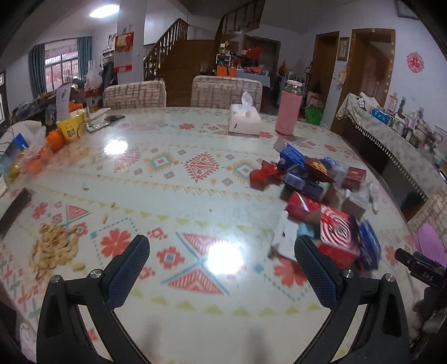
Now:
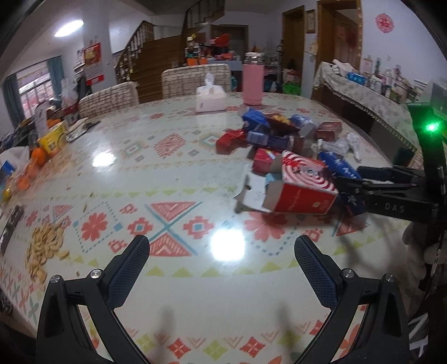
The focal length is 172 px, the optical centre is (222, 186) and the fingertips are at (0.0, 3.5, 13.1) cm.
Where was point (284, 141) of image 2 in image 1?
[320, 190]
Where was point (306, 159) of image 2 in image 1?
[338, 217]
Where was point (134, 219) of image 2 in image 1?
[164, 247]
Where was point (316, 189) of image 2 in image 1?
[345, 250]
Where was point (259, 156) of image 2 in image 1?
[294, 201]
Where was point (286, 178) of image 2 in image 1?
[323, 237]
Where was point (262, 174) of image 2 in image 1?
[295, 221]
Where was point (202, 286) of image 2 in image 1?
[232, 323]
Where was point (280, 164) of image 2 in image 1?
[317, 218]
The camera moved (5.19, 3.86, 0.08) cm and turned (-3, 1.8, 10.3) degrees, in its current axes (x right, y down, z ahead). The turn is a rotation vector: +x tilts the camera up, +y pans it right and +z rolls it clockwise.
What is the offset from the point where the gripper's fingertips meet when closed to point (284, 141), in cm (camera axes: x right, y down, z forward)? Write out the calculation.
In image 1: (320, 190)
Lens distortion: too large to triangulate
Depth by eye ≈ 26.4 cm
Right of the camera ≈ 10.3 cm
Down from the camera ≈ -7.5 cm
Offset = (right, down, depth) - fingertips = (10.3, -7.5, 26.4) - (0.0, 3.5, 13.1) = (10.3, -11.0, 13.3) cm
Between the fingers? no
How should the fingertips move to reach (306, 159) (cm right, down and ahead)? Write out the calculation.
In image 1: (338, 217)
Lens distortion: too large to triangulate
Depth by eye ≈ 21.3 cm
Right of the camera ≈ 11.4 cm
Down from the camera ≈ -3.7 cm
Offset = (right, down, depth) - fingertips = (11.4, -3.7, 21.3) - (0.0, 3.5, 13.1) = (11.4, -7.2, 8.2) cm
Between the fingers? no
